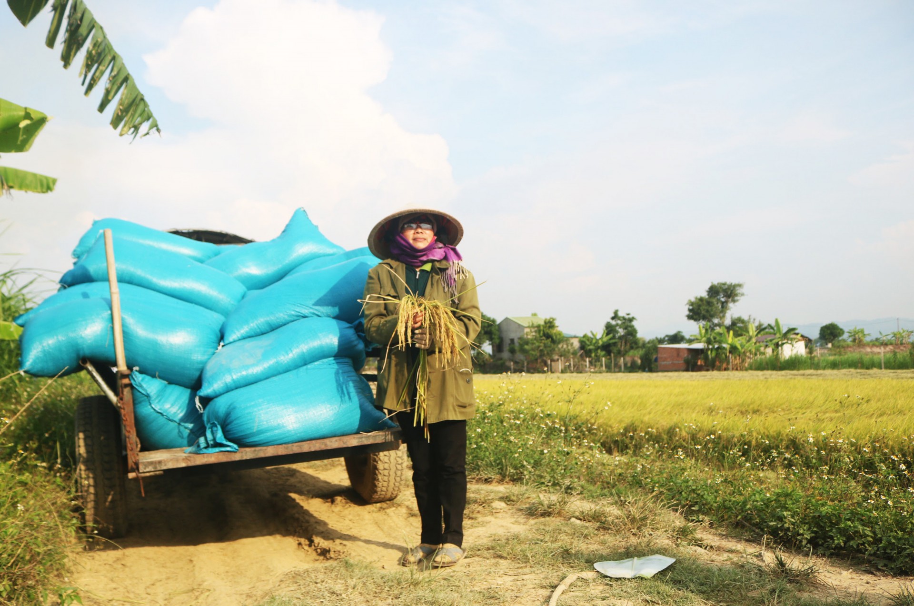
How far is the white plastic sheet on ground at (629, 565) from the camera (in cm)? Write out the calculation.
Edge pixels: (595, 569), (675, 559)
Physical size ~ 35.6 cm
Size in the image = sqrt((675 - 595)**2 + (569 - 559)**2) = 81 px
Focal length ~ 600 px
Distance = focal length * physical size / size in the image = 600 * 35.6 / 81 = 263.7 cm
